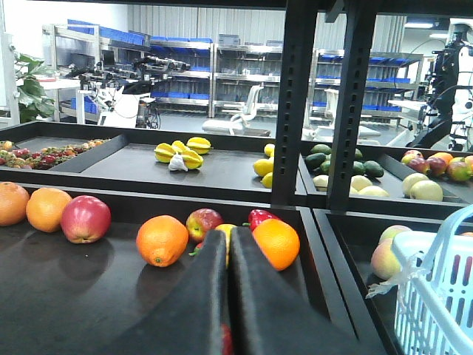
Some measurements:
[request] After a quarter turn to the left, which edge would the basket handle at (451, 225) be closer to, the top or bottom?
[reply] Top
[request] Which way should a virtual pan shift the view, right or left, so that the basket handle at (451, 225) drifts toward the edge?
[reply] Left
